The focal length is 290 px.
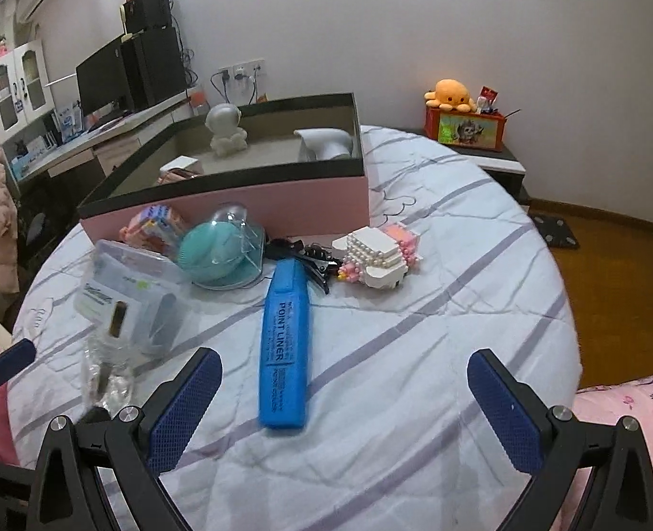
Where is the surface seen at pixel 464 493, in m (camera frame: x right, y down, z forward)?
(0.056, 0.096, 0.085)

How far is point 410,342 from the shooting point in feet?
0.479

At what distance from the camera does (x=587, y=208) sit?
1255mm

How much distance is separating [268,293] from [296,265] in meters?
0.025

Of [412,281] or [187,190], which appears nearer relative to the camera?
[412,281]

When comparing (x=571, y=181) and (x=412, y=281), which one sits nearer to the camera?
(x=412, y=281)

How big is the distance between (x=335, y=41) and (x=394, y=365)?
1.350 metres

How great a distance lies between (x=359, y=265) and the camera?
6.63 inches

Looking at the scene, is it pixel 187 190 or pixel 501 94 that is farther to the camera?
pixel 501 94

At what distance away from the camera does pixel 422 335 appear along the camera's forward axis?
0.148 m

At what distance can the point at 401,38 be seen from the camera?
0.955 m

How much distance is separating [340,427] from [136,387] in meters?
0.123

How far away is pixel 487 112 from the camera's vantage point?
0.992 metres

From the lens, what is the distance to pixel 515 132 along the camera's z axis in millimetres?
1123

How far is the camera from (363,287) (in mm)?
178

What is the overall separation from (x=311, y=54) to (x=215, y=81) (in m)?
0.498

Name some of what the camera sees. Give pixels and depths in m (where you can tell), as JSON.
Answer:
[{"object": "orange plush", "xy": [449, 94], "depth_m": 0.926}, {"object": "monitor", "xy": [110, 75]}, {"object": "white figurine", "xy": [224, 130], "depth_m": 0.346}, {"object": "blue highlighter", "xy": [284, 335], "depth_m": 0.144}, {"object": "pink box", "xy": [253, 199], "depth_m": 0.204}]

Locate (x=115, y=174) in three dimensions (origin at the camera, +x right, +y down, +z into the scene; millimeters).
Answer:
(-247, -105, 267)
